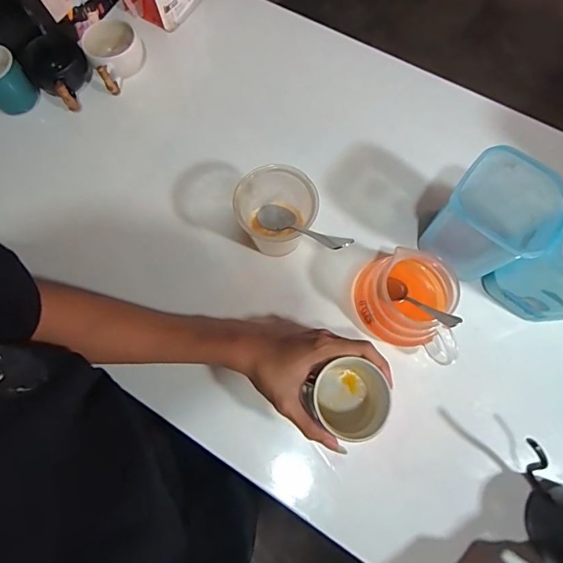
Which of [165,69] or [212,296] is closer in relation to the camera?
[212,296]

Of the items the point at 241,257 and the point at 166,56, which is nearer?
the point at 241,257

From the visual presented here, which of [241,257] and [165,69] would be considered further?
[165,69]

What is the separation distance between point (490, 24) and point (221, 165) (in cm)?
159.1

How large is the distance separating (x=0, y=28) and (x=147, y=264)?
0.411m

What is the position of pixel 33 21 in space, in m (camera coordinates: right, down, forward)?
(-0.353, -0.370, 0.541)

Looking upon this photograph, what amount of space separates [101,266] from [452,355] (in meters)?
0.413

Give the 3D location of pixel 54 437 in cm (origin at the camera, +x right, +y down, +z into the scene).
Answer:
(-25.8, 16.9, 51.3)

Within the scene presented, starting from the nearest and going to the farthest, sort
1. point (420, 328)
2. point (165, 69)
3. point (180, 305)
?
1. point (420, 328)
2. point (180, 305)
3. point (165, 69)

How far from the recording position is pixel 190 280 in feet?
1.713

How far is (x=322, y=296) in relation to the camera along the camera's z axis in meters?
0.523

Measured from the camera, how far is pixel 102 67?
520mm

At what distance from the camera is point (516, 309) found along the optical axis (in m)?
0.496

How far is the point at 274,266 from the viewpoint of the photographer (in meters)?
0.525

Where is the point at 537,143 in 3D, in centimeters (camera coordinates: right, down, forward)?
(35.9, -19.7, 57.2)

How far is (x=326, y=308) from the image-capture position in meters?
0.522

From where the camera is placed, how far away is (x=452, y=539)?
468 millimetres

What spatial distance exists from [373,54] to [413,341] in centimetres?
41.7

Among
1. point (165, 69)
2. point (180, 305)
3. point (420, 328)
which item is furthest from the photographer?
point (165, 69)

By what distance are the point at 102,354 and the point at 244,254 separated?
0.192m

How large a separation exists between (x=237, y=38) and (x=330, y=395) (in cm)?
51.3

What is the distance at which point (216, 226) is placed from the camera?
0.549 m

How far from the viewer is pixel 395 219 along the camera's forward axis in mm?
538
